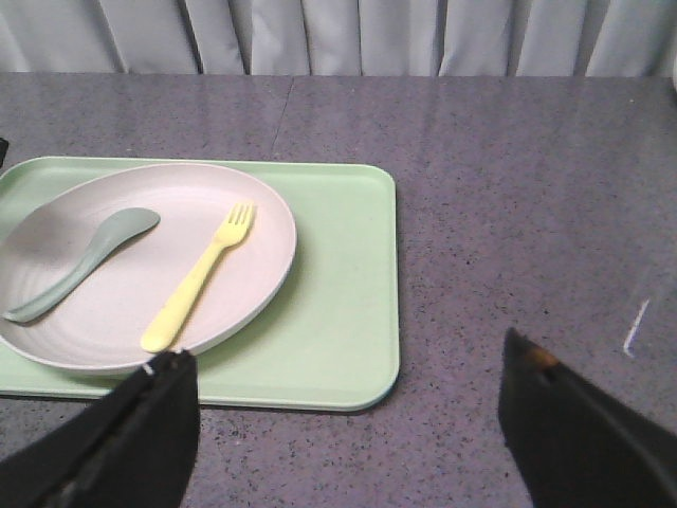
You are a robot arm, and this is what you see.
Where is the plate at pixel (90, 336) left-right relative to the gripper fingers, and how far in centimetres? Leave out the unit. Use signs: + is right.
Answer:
-17.7
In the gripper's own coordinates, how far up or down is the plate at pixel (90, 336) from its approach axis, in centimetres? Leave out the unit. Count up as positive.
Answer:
-12.0
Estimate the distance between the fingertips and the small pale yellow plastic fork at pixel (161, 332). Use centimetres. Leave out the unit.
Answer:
27.9
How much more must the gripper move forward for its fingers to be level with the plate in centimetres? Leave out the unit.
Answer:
22.3
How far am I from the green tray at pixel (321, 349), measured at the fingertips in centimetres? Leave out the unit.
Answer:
24.3
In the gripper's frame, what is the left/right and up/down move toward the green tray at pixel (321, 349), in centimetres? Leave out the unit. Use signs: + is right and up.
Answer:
-1.4, -12.3
